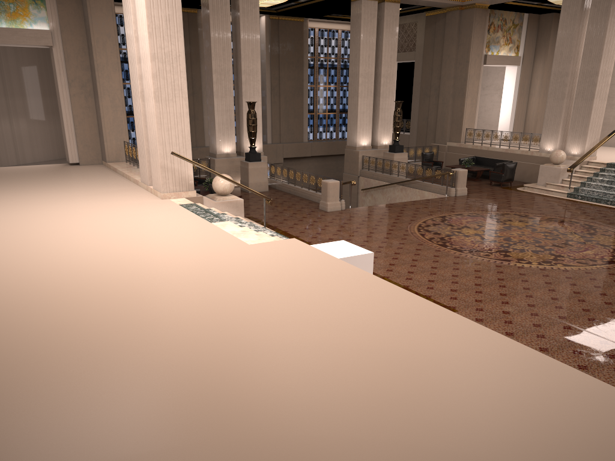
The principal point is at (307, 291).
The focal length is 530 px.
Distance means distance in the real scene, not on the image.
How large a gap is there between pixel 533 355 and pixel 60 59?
15.3m

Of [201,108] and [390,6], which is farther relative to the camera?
[201,108]

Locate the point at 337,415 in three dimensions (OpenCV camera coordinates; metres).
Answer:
(0.21, 0.86, 3.69)

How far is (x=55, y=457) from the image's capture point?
3.24 meters

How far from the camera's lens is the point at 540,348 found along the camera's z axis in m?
6.82

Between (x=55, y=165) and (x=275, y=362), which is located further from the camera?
(x=55, y=165)

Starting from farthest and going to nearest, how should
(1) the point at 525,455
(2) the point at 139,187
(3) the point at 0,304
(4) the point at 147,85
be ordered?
(2) the point at 139,187
(4) the point at 147,85
(3) the point at 0,304
(1) the point at 525,455

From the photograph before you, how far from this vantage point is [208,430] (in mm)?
3515

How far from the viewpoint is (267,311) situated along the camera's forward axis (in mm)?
5414

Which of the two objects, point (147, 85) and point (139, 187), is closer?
point (147, 85)

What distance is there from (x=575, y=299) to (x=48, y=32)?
48.1ft

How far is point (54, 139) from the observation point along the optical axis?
21.9 meters

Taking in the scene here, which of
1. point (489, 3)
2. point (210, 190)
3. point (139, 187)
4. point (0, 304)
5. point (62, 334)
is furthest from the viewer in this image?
point (489, 3)

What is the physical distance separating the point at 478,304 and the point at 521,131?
20008 mm

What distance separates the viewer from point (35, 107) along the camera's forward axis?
21170 millimetres

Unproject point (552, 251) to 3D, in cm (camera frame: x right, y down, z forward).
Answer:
(510, -82, 1102)

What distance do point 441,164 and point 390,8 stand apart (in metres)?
6.09

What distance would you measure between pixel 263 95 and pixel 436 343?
23.2 metres

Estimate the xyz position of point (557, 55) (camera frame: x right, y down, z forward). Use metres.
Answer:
(8.43, -7.97, 17.88)

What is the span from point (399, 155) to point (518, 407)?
56.5 ft

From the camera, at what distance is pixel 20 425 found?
355cm

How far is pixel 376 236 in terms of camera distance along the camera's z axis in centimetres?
1210

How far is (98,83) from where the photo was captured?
1485cm
